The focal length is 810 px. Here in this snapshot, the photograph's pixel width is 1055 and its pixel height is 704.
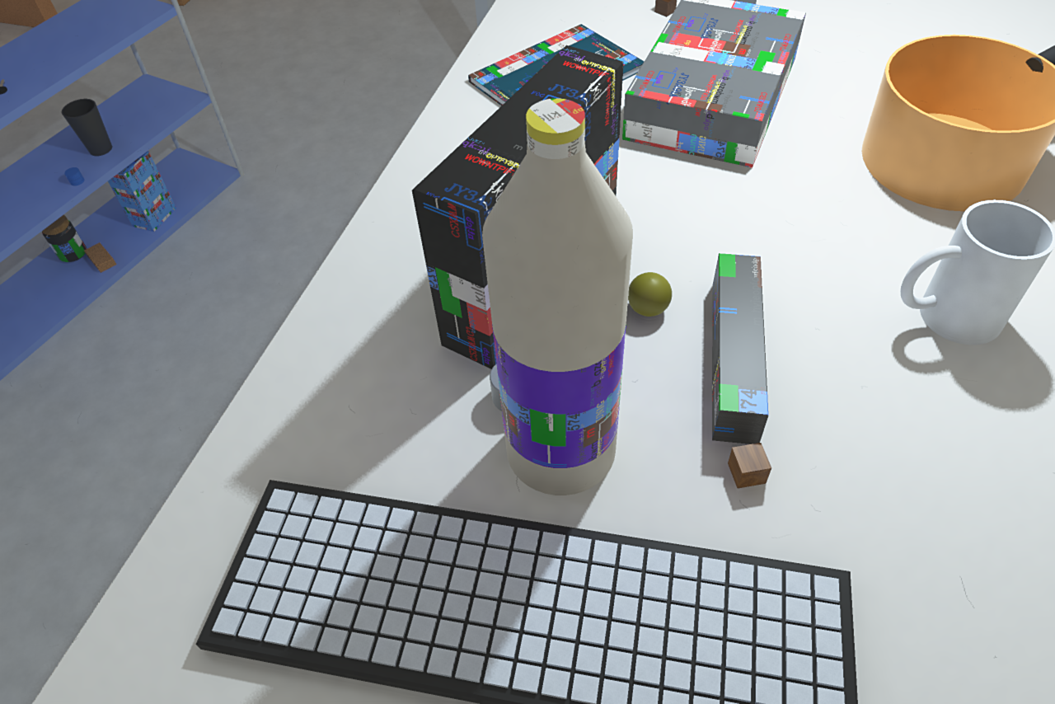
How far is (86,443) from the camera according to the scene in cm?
154.7

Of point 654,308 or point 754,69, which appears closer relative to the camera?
point 654,308

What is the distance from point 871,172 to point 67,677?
844mm

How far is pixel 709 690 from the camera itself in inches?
20.21

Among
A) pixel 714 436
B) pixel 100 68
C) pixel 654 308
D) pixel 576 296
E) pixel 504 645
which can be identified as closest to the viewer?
pixel 576 296

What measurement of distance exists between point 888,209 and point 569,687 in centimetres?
57.3

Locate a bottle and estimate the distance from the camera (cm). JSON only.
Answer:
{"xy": [559, 306], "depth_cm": 45.9}

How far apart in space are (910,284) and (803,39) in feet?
1.597

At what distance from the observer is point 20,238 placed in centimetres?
158.3

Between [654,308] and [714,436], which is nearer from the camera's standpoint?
[714,436]

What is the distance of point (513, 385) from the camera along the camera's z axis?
537 millimetres

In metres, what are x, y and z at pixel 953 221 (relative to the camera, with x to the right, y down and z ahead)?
(0.421, -0.129, 0.801)

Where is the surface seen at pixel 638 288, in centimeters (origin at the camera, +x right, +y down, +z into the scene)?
(9.8, -5.6, 71.3)

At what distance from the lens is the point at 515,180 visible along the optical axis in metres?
0.441

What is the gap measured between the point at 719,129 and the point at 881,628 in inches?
20.31

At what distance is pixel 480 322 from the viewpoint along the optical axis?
662mm

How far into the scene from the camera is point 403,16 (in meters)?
2.525

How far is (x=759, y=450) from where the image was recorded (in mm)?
617

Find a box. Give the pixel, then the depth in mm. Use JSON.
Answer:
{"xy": [738, 350], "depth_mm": 655}
